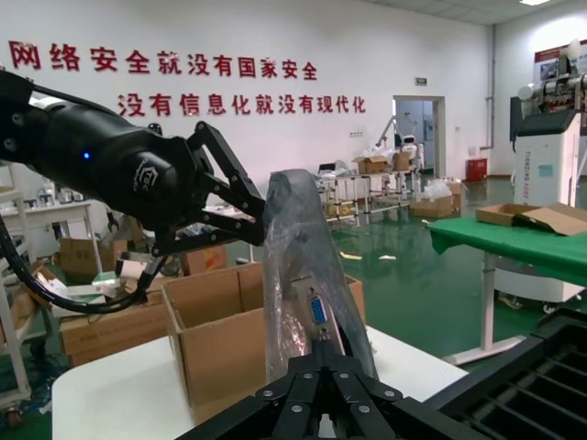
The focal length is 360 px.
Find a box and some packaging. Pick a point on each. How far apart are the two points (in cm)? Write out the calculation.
Box: at (438, 208), depth: about 475.4 cm
Packaging: at (211, 258), depth: about 206.1 cm
Offset in the image plane: about 241.4 cm
Depth offset = 475.4 - 206.1 = 269.3 cm
Total distance = sqrt(offset in the image plane^2 + depth offset^2) = sqrt(241.4^2 + 269.3^2) = 361.7 cm
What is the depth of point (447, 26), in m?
7.04
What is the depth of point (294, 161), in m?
5.83
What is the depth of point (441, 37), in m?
7.02
